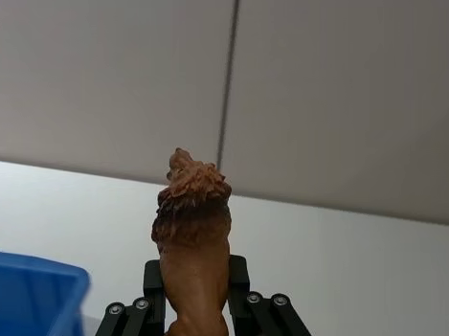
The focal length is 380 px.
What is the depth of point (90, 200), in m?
0.477
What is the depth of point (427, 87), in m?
0.406
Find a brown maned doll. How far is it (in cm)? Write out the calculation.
Location: (190, 219)
Edge pixels: (158, 249), (228, 250)
Apparent size = √((228 - 158)² + (250 - 249)²) = 70 px
Physical size ≈ 3.0 cm
Depth = focal length · physical size / apparent size = 380 · 3.0 / 70 = 16.3 cm
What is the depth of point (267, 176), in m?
0.503
